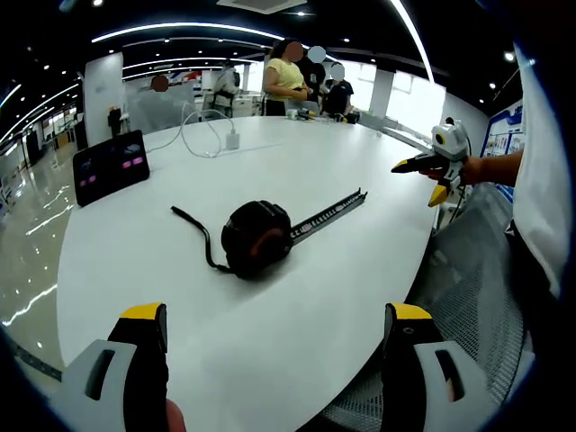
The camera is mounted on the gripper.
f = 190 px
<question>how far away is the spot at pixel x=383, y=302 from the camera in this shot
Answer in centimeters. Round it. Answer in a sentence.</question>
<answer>The z-distance from the camera to the spot at pixel x=383, y=302 is 22 cm.</answer>
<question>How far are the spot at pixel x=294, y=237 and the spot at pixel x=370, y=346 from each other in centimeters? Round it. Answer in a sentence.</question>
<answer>distance from the spot at pixel x=294, y=237 to the spot at pixel x=370, y=346 is roughly 19 cm</answer>
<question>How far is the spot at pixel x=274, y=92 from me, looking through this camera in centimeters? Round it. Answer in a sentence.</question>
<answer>The depth of the spot at pixel x=274, y=92 is 134 cm.</answer>
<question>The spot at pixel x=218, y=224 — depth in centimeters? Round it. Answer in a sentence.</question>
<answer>From the lens, the spot at pixel x=218, y=224 is about 31 cm away.</answer>
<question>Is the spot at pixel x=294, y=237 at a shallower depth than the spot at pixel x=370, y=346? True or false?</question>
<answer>false</answer>
